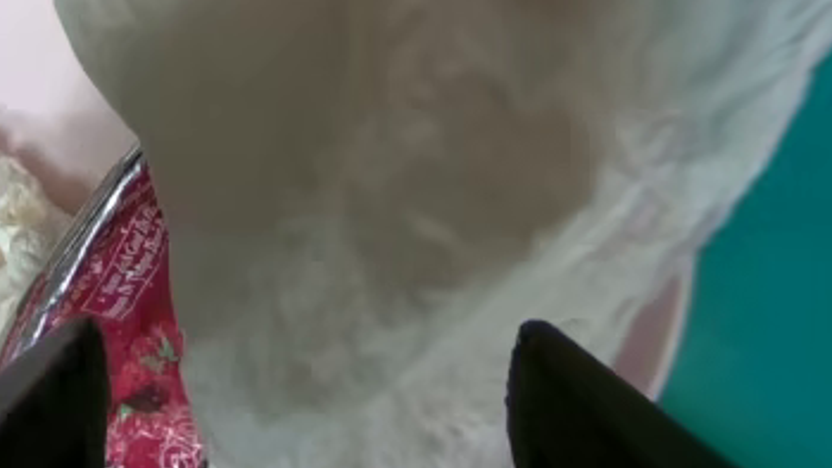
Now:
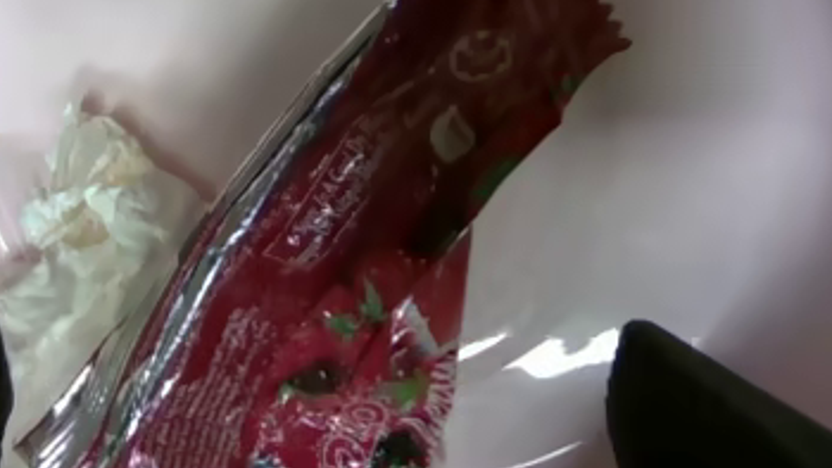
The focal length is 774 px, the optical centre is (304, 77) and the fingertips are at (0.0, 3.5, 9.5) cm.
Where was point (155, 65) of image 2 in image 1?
[59, 112]
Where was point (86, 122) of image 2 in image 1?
out of view
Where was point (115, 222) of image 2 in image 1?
[9, 256]
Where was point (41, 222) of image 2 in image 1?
out of view
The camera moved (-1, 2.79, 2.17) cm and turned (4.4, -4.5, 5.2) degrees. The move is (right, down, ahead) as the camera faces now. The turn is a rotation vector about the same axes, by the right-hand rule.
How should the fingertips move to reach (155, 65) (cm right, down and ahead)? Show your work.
Same point in image 1: (59, 112)
Lens distortion: small
Corrected for the turn = (59, 112) rotated by (-4.4, 4.5, -5.2) degrees = (130, 190)
Parallax in y = 190 − 65 = 125 px
Pixels from centre = 190 − 77 = 113 px
Depth = (focal length × move down − pixels from centre × move ahead) / parallax = (774 × 2.79 − 113 × 2.17) / 125 = (2159.46 − 245.21) / 125 = 1914.25 / 125 = 15.3 cm
Right of the camera = (x − centre x) × depth / focal length = (155 − 304) × 15.3 / 774 = -2.9 cm
Down from the camera = (y − centre y) × depth / focal length = (65 − 77) × 15.3 / 774 = -0.2 cm
From the fingertips = (right, down, depth) − fingertips = (-2.9, -0.2, 15.3) − (0.0, 3.5, 9.5) = (-2.9, -3.7, 5.8) cm
Between the fingers? no
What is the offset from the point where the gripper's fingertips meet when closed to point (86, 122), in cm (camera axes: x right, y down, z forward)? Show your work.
Same point in image 1: out of view, so can't triangulate
Estimated depth ≈ 15.3 cm
Right of the camera = (x − centre x) × depth / focal length = (86 − 304) × 15.3 / 774 = -4.3 cm
Down from the camera = (y − centre y) × depth / focal length = (122 − 77) × 15.3 / 774 = 0.9 cm
From the fingertips = (right, down, depth) − fingertips = (-4.3, 0.9, 15.3) − (0.0, 3.5, 9.5) = (-4.3, -2.6, 5.8) cm
Between the fingers? no
